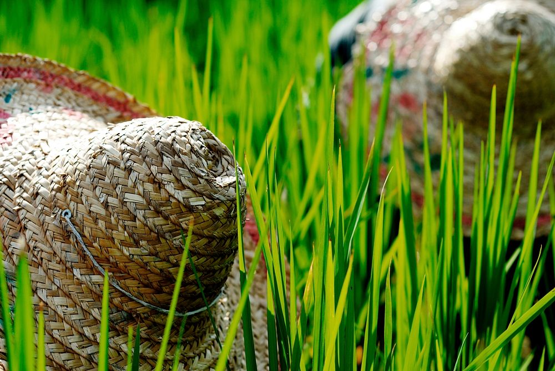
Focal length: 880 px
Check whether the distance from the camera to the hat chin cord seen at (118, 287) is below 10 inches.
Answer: No
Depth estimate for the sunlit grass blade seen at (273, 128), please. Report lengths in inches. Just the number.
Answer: 30.8
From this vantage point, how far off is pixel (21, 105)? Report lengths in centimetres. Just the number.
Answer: 74.4
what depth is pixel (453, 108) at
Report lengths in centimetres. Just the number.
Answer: 100.5
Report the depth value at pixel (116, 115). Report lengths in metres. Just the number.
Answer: 0.814
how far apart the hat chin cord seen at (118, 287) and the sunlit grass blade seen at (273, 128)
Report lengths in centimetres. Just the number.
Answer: 22.9
